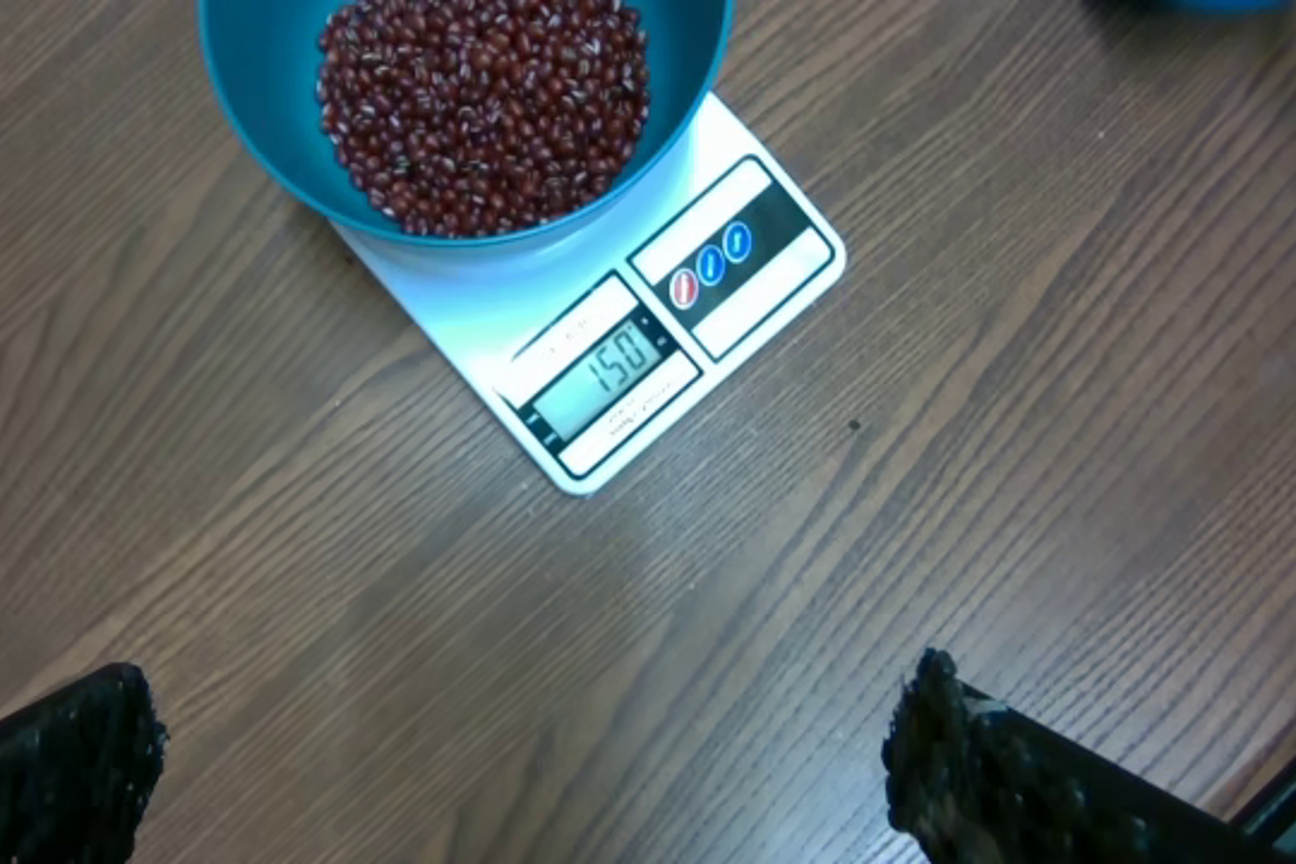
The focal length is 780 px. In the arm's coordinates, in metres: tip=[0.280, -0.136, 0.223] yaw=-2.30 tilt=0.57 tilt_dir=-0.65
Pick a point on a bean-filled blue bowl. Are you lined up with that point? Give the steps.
Bean-filled blue bowl: at (260, 34)
Spot straight below the gripper: (564, 577)
Gap right in the picture ≈ -0.104 m
Gap up in the picture ≈ 0.190 m
Picture right, in the arm's axes = (cos(yaw), sin(yaw)) = (cos(-2.30), sin(-2.30)) = (-0.666, -0.746)
Picture up, in the arm's axes = (-sin(yaw), cos(yaw)) = (0.746, -0.666)
Move = gap right × picture right + gap up × picture up = -0.104 × (-0.666, -0.746) + 0.190 × (0.746, -0.666) = (0.211, -0.049) m
Target = tip + move = (0.280, -0.136) + (0.211, -0.049) = (0.491, -0.185) m
Length of the move = √(0.211² + (-0.049)²) = 0.217 m
Lined up (within 0.02 m)? 0.217 ≥ 0.02, so no
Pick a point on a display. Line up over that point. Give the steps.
Display: at (622, 358)
Spot straight below the gripper: (564, 577)
Gap right in the picture ≈ 0.023 m
Gap up in the picture ≈ 0.089 m
Picture right, in the arm's axes = (cos(yaw), sin(yaw)) = (cos(-2.30), sin(-2.30)) = (-0.666, -0.746)
Picture up, in the arm's axes = (-sin(yaw), cos(yaw)) = (0.746, -0.666)
Move = gap right × picture right + gap up × picture up = 0.023 × (-0.666, -0.746) + 0.089 × (0.746, -0.666) = (0.051, -0.076) m
Target = tip + move = (0.280, -0.136) + (0.051, -0.076) = (0.331, -0.212) m
Length of the move = √(0.051² + (-0.076)²) = 0.092 m
Lined up before moving (within 0.02 m)? 0.092 ≥ 0.02, so no
